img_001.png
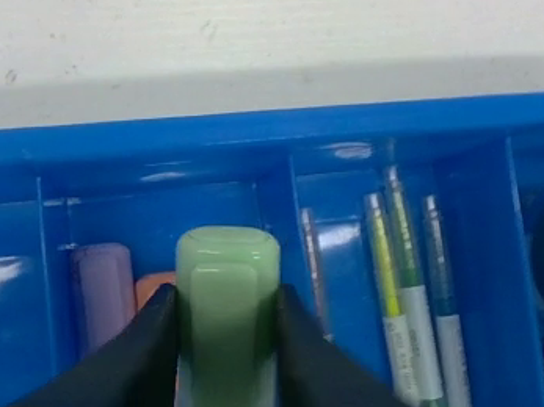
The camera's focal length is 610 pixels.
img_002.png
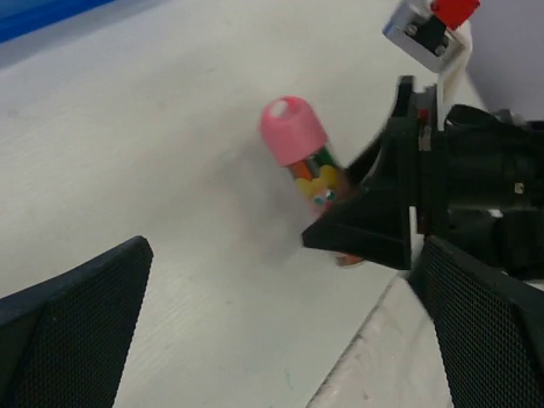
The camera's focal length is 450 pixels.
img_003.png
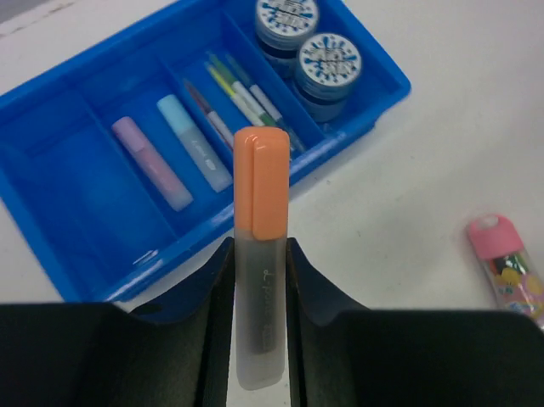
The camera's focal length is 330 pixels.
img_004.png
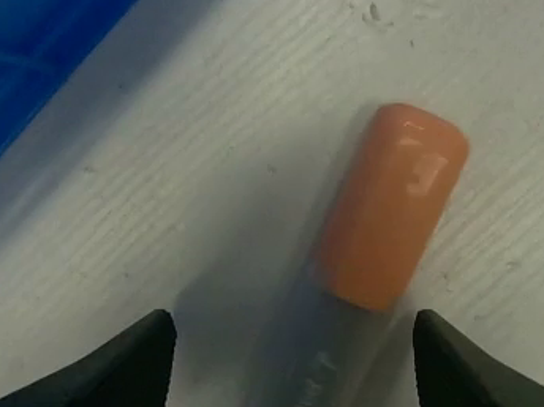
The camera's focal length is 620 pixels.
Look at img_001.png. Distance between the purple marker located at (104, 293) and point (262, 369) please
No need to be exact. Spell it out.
One hundred three millimetres.
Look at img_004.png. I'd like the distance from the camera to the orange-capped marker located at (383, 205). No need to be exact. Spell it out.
One hundred thirty-nine millimetres.
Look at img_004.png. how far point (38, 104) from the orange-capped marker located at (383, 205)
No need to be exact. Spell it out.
Eighty-three millimetres.
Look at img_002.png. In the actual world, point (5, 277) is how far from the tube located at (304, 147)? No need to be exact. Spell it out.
Two hundred two millimetres.
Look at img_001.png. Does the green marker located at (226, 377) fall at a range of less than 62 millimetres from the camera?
Nope.
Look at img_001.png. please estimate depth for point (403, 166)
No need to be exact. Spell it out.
Two hundred sixty-seven millimetres.
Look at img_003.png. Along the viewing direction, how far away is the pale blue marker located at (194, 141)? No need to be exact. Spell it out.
Three hundred forty-four millimetres.
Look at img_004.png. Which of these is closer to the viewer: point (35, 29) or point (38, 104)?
Point (35, 29).
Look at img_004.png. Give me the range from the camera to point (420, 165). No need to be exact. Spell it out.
One hundred thirty-eight millimetres.
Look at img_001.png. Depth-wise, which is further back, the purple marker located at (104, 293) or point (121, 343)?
The purple marker located at (104, 293).
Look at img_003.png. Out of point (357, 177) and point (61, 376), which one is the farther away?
Point (357, 177).
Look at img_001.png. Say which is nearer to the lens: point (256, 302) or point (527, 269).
Point (256, 302).
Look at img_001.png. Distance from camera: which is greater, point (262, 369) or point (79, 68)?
Point (79, 68).
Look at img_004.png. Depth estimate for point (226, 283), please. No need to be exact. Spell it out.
One hundred fifty-three millimetres.
